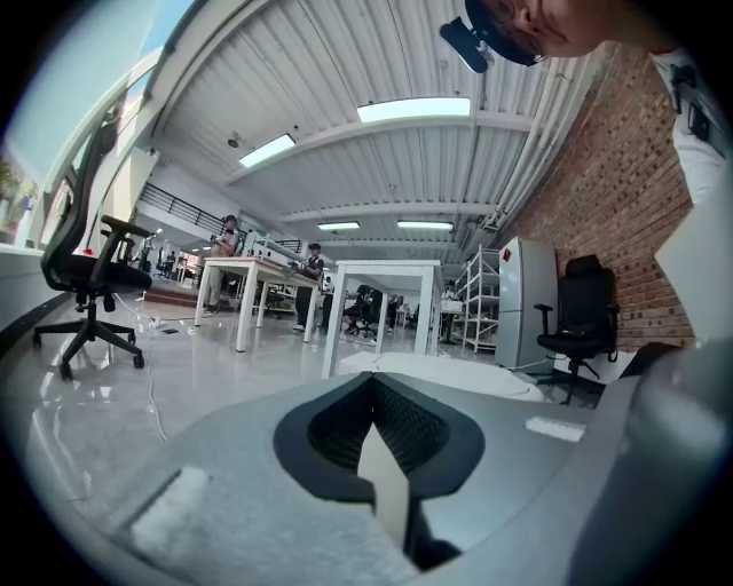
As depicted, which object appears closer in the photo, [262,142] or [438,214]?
[262,142]

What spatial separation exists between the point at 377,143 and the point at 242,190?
11.333 feet

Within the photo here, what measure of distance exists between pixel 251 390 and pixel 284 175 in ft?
12.121

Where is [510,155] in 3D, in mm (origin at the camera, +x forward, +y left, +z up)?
(1680, -1989, 1881)

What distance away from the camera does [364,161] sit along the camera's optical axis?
2468 mm

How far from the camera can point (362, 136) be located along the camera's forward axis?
6.502 feet

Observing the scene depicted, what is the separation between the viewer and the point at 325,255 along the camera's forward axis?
5.430 meters

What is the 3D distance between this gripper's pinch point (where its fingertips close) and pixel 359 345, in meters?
2.309

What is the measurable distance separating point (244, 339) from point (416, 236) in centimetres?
459.3

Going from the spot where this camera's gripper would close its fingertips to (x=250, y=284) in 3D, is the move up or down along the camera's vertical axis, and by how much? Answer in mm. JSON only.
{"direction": "up", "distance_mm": 79}

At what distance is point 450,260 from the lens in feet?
16.031

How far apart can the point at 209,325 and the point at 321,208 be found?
354.2 cm

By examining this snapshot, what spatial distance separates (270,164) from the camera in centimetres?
256.1

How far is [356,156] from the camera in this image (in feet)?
7.747

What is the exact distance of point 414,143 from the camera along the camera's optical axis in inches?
77.92

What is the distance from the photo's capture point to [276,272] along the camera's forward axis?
1385mm

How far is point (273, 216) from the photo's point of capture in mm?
4264

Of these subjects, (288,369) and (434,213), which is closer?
(288,369)

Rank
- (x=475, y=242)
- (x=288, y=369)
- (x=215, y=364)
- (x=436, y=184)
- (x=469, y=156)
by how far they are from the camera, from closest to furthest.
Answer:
(x=215, y=364) < (x=288, y=369) < (x=469, y=156) < (x=436, y=184) < (x=475, y=242)

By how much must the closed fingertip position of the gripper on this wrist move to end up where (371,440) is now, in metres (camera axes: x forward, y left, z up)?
(0.408, 0.000, -0.508)

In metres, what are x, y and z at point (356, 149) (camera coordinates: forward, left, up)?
(2.222, 0.191, 2.102)

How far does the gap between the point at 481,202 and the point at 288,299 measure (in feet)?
16.254

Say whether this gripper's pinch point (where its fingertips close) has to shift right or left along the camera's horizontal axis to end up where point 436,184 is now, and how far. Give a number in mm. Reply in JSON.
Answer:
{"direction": "right", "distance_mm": 1192}

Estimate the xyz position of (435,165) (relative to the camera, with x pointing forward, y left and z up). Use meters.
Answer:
(2.290, -1.036, 1.917)

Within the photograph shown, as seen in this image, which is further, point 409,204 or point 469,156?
point 409,204

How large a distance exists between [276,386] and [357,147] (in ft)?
9.811

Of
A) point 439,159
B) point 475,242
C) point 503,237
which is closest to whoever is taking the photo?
point 439,159
